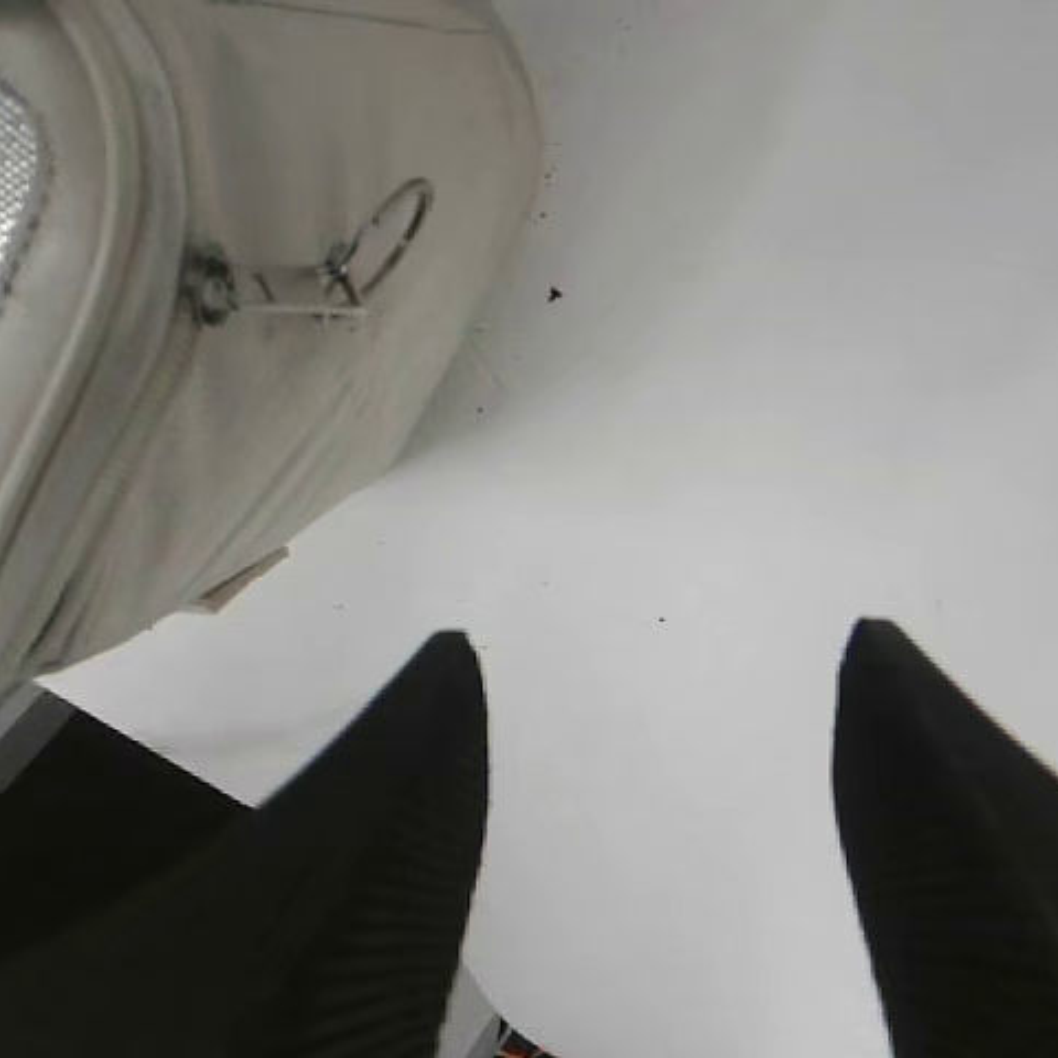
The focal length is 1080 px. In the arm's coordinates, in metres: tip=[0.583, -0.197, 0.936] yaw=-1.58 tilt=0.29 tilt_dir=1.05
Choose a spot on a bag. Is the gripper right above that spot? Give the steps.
Bag: at (162, 397)
Where the gripper would land: (805, 428)
Gap right in the image: about -0.078 m
Gap up in the image: about 0.027 m
Image right, in the arm's axes = (cos(yaw), sin(yaw)) = (cos(-1.58), sin(-1.58)) = (-0.009, -1.000)
Image up, in the arm's axes = (-sin(yaw), cos(yaw)) = (1.000, -0.009)
Move = gap right * image right + gap up * image up = -0.078 * (-0.009, -1.000) + 0.027 * (1.000, -0.009) = (0.028, 0.078) m
New position = tip + move = (0.583, -0.197) + (0.028, 0.078) = (0.611, -0.119) m
Length of the move = sqrt(0.028^2 + 0.078^2) = 0.083 m
Lined up (within 0.02 m)? 0.083 >= 0.02, so no
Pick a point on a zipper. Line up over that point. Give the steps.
Zipper: at (294, 283)
Where the gripper would land: (805, 428)
Gap right in the image: about -0.073 m
Gap up in the image: about 0.041 m
Image right, in the arm's axes = (cos(yaw), sin(yaw)) = (cos(-1.58), sin(-1.58)) = (-0.009, -1.000)
Image up, in the arm's axes = (-sin(yaw), cos(yaw)) = (1.000, -0.009)
Move = gap right * image right + gap up * image up = -0.073 * (-0.009, -1.000) + 0.041 * (1.000, -0.009) = (0.042, 0.073) m
New position = tip + move = (0.583, -0.197) + (0.042, 0.073) = (0.625, -0.124) m
Length of the move = sqrt(0.042^2 + 0.073^2) = 0.084 m
Lined up before moving (within 0.02 m)? 0.084 >= 0.02, so no
